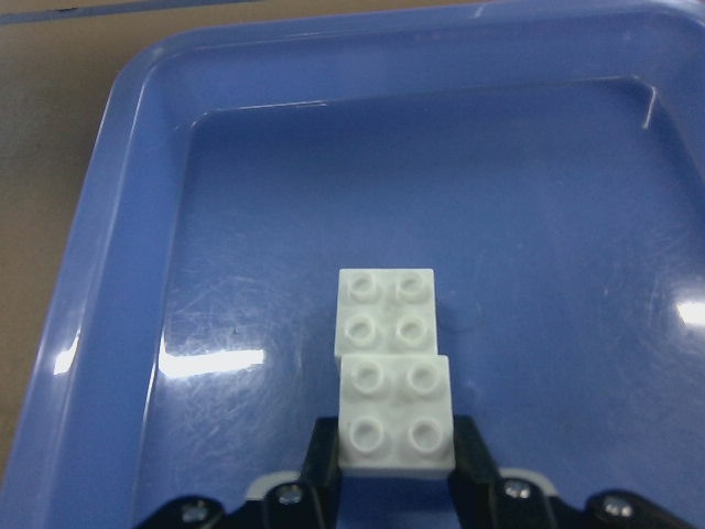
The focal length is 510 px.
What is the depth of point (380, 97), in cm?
24.5
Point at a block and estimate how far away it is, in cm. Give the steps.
Location: (394, 418)
Endpoints: (396, 355), (396, 476)
Span in pixels = 476 - 355 = 121 px
Physical span: about 3.3 cm
Depth = focal length * physical span / span in pixels = 510 * 3.3 / 121 = 13.9 cm
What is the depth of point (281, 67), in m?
0.234
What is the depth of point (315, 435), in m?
0.145
